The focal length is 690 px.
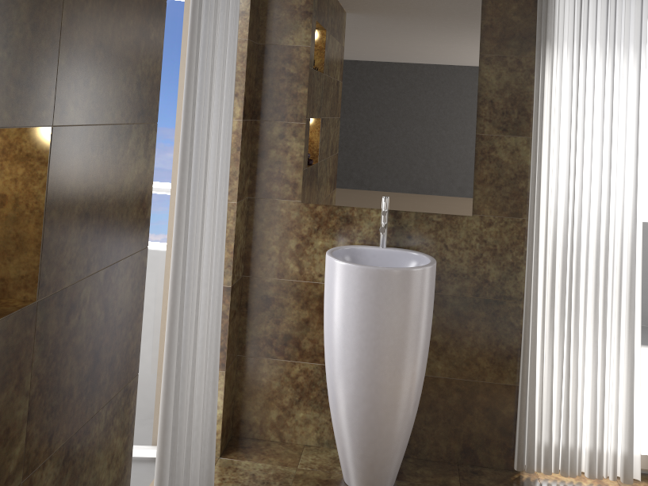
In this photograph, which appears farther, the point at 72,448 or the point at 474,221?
the point at 474,221

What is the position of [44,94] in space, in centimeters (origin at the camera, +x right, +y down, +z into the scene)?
(-56, -29, 136)

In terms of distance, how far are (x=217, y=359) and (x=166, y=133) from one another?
3.12 feet

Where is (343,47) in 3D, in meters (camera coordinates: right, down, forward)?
(0.09, -0.88, 3.03)

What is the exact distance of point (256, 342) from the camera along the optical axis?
3335 millimetres

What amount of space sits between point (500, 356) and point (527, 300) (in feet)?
0.91

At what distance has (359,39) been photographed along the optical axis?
302 cm

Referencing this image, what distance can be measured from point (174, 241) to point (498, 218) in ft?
5.03

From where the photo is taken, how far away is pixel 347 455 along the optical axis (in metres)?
3.01

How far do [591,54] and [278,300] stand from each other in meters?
1.78

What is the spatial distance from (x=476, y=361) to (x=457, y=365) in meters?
0.08

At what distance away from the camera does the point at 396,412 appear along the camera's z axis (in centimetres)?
290

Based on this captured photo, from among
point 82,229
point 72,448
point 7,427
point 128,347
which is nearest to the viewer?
point 7,427

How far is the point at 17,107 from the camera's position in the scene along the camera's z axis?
1.27m

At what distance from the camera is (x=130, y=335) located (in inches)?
79.3

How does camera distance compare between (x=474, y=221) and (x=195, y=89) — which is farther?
(x=474, y=221)

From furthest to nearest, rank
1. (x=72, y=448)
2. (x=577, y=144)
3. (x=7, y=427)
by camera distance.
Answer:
1. (x=577, y=144)
2. (x=72, y=448)
3. (x=7, y=427)

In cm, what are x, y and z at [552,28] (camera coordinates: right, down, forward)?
(101, -92, 288)

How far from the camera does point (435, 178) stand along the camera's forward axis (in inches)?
122

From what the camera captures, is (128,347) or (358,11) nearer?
(128,347)

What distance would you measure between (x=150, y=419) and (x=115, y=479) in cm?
115

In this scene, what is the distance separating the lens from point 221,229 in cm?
266

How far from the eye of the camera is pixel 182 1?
2.85 m
